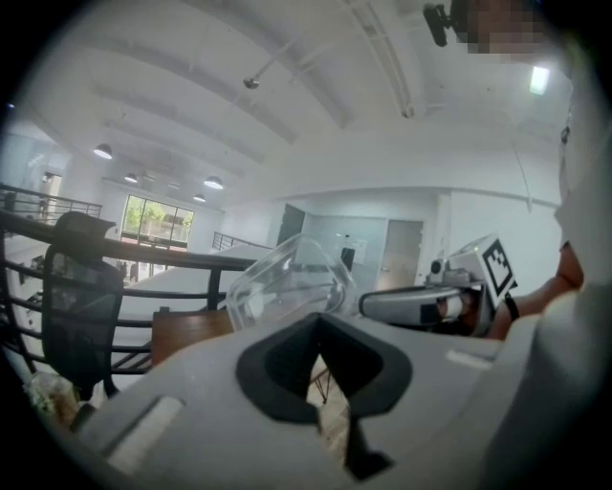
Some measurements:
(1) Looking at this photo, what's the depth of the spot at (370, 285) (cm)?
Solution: Approximately 397.4 centimeters.
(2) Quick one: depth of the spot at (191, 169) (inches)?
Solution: Approximately 174.9 inches.
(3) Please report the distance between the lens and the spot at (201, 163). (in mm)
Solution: Approximately 4130 millimeters.
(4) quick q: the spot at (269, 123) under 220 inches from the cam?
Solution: Yep.
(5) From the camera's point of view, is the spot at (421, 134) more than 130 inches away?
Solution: Nope.
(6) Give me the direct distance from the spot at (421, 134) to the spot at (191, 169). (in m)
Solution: Approximately 7.233 meters.
